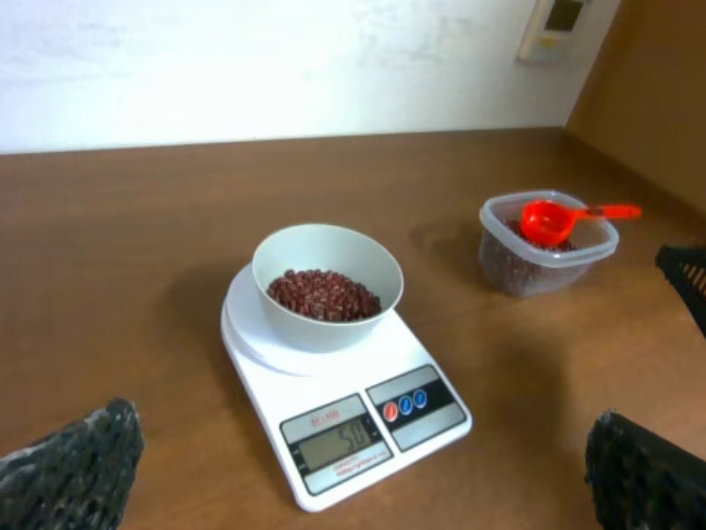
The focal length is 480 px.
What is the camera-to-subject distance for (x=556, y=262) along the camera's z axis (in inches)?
18.81

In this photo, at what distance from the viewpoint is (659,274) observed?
0.647 metres

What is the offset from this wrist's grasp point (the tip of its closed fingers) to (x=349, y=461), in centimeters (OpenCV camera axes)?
(-0.5, 10.1, 23.4)

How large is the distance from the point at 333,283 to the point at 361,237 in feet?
0.153

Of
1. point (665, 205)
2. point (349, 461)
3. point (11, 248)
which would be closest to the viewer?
point (349, 461)

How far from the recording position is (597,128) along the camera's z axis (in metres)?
1.004

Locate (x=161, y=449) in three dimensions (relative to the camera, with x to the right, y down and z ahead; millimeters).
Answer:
(-130, 125, 327)

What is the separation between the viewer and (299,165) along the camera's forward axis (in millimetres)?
675

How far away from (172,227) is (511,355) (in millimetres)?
372

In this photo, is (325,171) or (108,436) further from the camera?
(325,171)

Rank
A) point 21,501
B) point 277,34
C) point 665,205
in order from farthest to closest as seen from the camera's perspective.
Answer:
1. point 665,205
2. point 277,34
3. point 21,501

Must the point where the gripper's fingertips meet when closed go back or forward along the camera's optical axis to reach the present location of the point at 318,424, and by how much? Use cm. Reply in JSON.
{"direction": "forward", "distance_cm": 24.6}

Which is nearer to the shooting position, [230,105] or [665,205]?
[230,105]

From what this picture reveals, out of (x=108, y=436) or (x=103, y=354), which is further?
(x=103, y=354)

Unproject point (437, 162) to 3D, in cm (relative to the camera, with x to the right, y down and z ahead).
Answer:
(13.8, -16.6, 77.3)

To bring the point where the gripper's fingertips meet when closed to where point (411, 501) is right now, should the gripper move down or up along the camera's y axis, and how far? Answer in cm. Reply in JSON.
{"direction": "down", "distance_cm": 13.2}

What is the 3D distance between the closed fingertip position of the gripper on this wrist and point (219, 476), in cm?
26.7

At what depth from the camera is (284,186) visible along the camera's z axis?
622 millimetres

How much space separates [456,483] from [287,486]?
12.4 cm

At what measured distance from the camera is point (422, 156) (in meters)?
0.783

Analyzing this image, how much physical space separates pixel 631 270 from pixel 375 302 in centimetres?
43.6

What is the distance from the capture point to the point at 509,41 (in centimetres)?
82.9

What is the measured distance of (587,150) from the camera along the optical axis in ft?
3.218

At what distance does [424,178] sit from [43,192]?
0.486 meters

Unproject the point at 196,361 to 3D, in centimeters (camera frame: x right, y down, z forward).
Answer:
(-12.6, 7.8, 38.9)

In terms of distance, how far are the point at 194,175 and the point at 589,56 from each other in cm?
83.1

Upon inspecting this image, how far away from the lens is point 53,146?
0.585 meters
